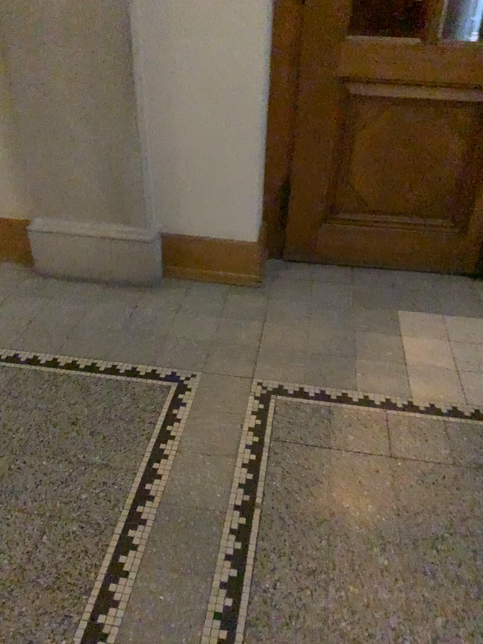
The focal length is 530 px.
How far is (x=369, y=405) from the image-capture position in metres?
1.97

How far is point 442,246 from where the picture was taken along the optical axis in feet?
8.84

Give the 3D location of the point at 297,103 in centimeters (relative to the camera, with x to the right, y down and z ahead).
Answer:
(26, -96, 241)

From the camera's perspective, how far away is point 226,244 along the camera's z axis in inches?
101

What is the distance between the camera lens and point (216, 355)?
2.19 meters

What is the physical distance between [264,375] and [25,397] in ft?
2.94

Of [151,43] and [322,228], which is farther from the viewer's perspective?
[322,228]

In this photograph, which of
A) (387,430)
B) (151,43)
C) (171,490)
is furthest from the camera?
(151,43)

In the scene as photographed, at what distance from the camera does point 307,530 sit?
1528mm

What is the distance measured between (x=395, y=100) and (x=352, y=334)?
1.05 metres

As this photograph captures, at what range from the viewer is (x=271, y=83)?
7.70 ft

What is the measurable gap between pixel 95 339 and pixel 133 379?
1.08ft

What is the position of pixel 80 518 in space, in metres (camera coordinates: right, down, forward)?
(-0.46, 0.59, 1.54)

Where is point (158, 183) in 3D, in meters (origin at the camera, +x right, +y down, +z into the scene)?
(-0.38, -0.61, 2.46)

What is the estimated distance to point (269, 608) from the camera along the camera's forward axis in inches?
53.1

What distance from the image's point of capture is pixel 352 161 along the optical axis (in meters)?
2.53

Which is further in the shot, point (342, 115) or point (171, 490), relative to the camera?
point (342, 115)

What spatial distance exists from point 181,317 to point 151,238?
40 centimetres

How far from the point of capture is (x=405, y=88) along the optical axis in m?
2.32

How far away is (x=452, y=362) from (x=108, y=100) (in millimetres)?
1769

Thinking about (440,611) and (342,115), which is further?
(342,115)

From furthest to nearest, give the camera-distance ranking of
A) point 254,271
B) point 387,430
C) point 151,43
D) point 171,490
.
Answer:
point 254,271 → point 151,43 → point 387,430 → point 171,490

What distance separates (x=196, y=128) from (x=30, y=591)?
5.93 ft
